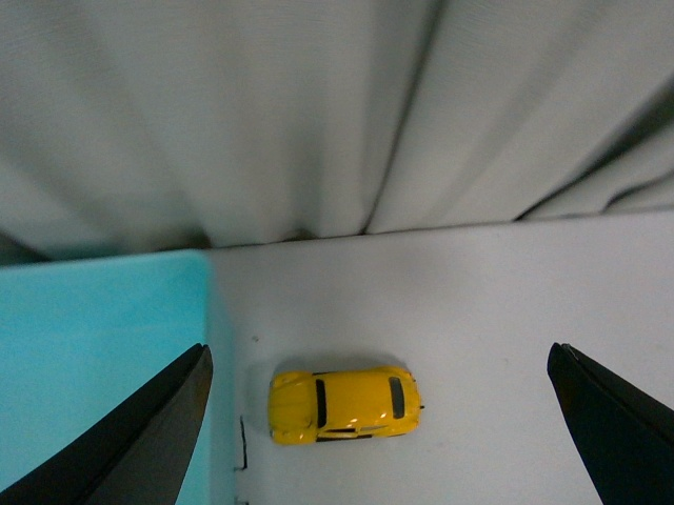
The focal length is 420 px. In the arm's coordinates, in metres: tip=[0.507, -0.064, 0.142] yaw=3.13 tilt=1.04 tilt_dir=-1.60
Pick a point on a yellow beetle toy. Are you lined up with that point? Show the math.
Yellow beetle toy: at (343, 404)
Where the gripper would land if it went straight down: (336, 439)
Gap right in the picture ≈ 0.004 m
Gap up in the picture ≈ 0.019 m
Picture right, in the arm's axes = (cos(yaw), sin(yaw)) = (cos(3.13), sin(3.13)) = (-1.000, 0.012)
Picture up, in the arm's axes = (-sin(yaw), cos(yaw)) = (-0.012, -1.000)
Move = gap right * picture right + gap up * picture up = 0.004 * (-1.000, 0.012) + 0.019 * (-0.012, -1.000) = (-0.004, -0.019) m
New position = tip + move = (0.507, -0.064) + (-0.004, -0.019) = (0.503, -0.083) m
Length of the move = sqrt((-0.004)^2 + (-0.019)^2) = 0.019 m
Lined up (within 0.02 m)? 0.019 < 0.02, so yes
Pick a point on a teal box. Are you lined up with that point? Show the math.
Teal box: at (95, 346)
Where the gripper would land if it went straight down: (336, 439)
Gap right in the picture ≈ -0.175 m
Gap up in the picture ≈ 0.062 m
Picture right, in the arm's axes = (cos(yaw), sin(yaw)) = (cos(3.13), sin(3.13)) = (-1.000, 0.012)
Picture up, in the arm's axes = (-sin(yaw), cos(yaw)) = (-0.012, -1.000)
Move = gap right * picture right + gap up * picture up = -0.175 * (-1.000, 0.012) + 0.062 * (-0.012, -1.000) = (0.174, -0.064) m
New position = tip + move = (0.507, -0.064) + (0.174, -0.064) = (0.681, -0.128) m
Length of the move = sqrt(0.174^2 + (-0.064)^2) = 0.185 m
Lined up (within 0.02 m)? 0.185 >= 0.02, so no
